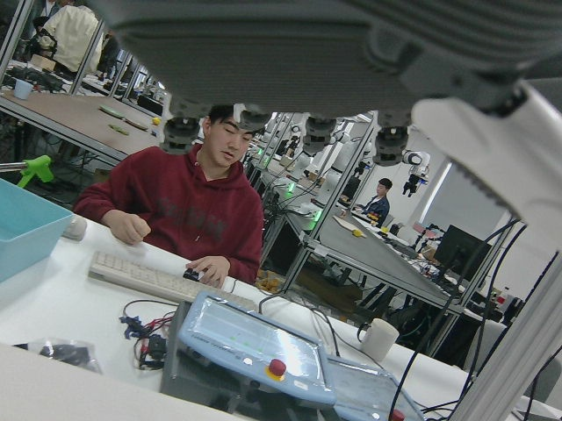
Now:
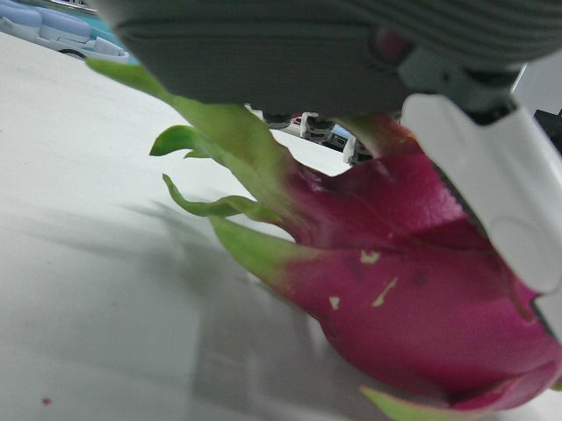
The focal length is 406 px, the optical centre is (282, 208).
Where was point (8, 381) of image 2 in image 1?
out of view
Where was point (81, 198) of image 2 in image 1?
out of view
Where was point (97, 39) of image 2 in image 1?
out of view
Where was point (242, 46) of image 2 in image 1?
on the gripper
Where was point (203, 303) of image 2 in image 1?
out of view
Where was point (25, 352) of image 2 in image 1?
out of view
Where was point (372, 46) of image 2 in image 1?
on the gripper
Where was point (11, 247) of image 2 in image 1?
out of view
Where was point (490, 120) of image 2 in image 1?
on the gripper
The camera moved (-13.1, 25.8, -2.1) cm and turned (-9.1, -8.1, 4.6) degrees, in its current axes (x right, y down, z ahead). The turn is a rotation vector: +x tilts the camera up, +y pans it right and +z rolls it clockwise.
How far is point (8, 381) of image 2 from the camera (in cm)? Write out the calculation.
Same point in image 1: out of view, so can't triangulate
Depth by eye ≈ 11.9 cm
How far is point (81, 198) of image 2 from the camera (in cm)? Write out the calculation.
Same point in image 1: out of view, so can't triangulate
Depth by eye ≈ 22.8 cm
